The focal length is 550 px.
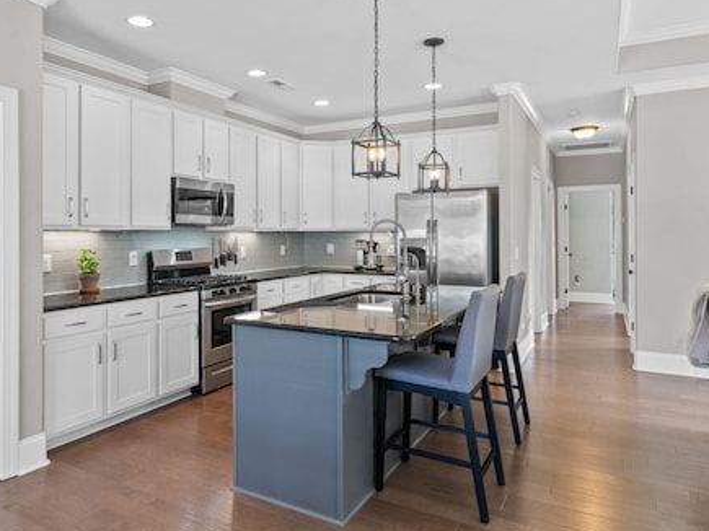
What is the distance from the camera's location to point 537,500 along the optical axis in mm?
2830

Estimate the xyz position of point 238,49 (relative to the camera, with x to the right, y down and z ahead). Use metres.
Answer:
(-0.86, -1.59, 3.88)

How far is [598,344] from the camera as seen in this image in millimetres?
6604

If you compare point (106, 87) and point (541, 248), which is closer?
point (106, 87)

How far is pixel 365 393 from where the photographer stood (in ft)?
8.95

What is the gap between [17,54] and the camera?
2712 mm

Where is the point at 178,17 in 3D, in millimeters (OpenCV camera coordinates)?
(-1107, -1564, 3258)

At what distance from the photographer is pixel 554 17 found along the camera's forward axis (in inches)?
138

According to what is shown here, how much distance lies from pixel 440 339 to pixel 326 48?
222 centimetres

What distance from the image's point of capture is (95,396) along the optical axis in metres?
3.37

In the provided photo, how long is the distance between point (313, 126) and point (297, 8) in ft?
11.3

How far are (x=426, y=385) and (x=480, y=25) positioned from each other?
7.78ft

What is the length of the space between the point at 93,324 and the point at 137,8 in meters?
1.98

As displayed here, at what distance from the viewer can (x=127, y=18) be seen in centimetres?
324

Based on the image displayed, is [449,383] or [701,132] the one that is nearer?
[449,383]

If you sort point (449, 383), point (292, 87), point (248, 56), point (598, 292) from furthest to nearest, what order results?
point (598, 292), point (292, 87), point (248, 56), point (449, 383)

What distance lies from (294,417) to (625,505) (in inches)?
64.3

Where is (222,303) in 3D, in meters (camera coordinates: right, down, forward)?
(-1.09, 0.31, 4.43)

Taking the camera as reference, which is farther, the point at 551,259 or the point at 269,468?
the point at 551,259

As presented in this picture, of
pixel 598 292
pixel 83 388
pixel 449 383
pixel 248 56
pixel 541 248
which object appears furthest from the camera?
pixel 598 292

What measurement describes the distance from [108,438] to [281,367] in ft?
5.27

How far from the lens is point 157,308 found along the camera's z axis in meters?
3.84
